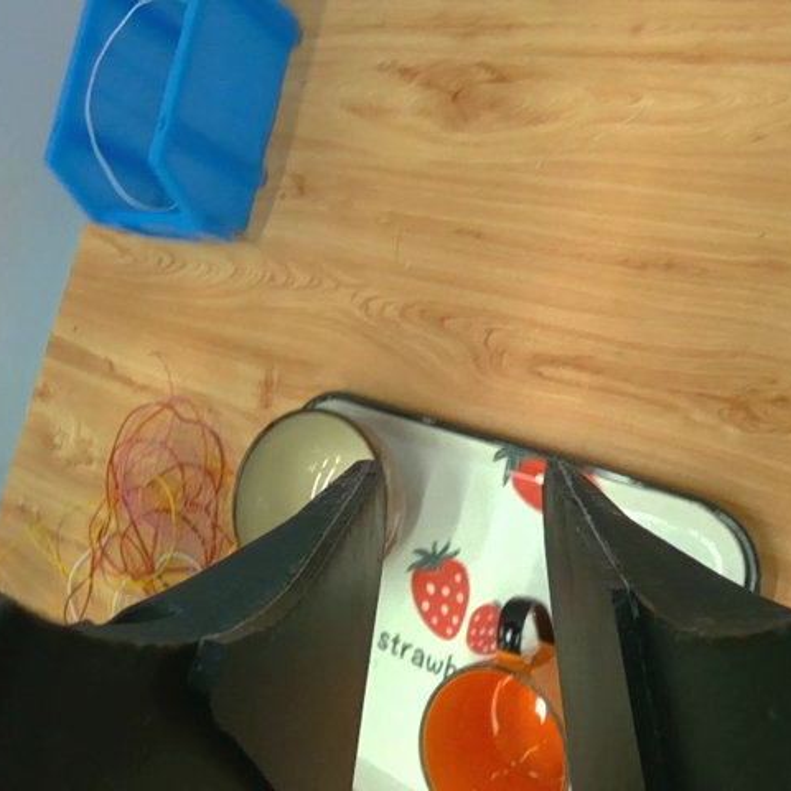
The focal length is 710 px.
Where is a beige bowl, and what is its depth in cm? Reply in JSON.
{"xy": [308, 445], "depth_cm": 51.2}
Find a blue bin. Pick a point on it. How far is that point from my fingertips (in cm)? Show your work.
Where the fingertips would meet: pixel (461, 474), depth ≈ 14.9 cm
Blue bin: pixel (187, 73), depth ≈ 55.2 cm
Ahead = object depth - fingertip depth = 55.2 - 14.9 = 40.3 cm
Right of the fingertips ≈ -21.7 cm
Down from the fingertips ≈ -26.6 cm
Total distance = sqrt(ahead^2 + right^2 + down^2) = sqrt(40.3^2 + (-21.7)^2 + (-26.6)^2) = 52.9 cm
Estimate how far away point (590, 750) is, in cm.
9.0
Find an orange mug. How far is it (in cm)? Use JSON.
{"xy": [495, 717], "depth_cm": 44.7}
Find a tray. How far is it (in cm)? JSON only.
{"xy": [470, 477], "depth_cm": 49.7}
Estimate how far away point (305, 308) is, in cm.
59.6
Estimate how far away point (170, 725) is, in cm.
5.1
